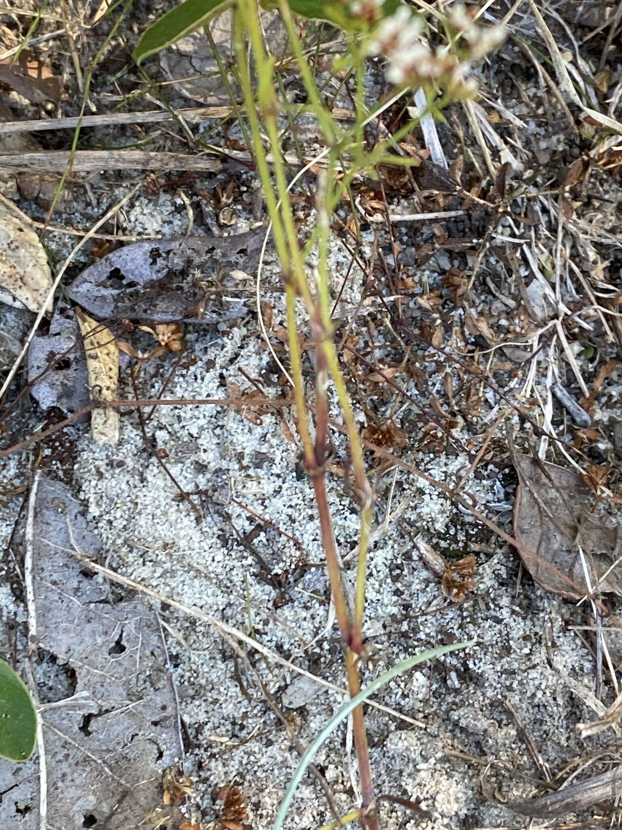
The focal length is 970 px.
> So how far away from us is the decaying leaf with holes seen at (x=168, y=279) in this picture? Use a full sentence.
The z-distance from the camera to the decaying leaf with holes seen at (x=168, y=279) is 257 mm.
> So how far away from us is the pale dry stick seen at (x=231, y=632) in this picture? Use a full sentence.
The z-distance from the camera to the pale dry stick seen at (x=231, y=632) is 248 mm.
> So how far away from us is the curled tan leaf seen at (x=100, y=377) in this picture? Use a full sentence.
The z-distance from the camera to the curled tan leaf seen at (x=100, y=377) is 253 mm.
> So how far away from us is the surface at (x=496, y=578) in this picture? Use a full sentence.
The z-distance from the camera to the surface at (x=496, y=578) is 259 mm.
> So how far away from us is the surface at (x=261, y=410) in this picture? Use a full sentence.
The z-distance from the camera to the surface at (x=261, y=410) is 258 mm.
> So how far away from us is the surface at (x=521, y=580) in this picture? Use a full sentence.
The z-distance from the camera to the surface at (x=521, y=580) is 259 mm.
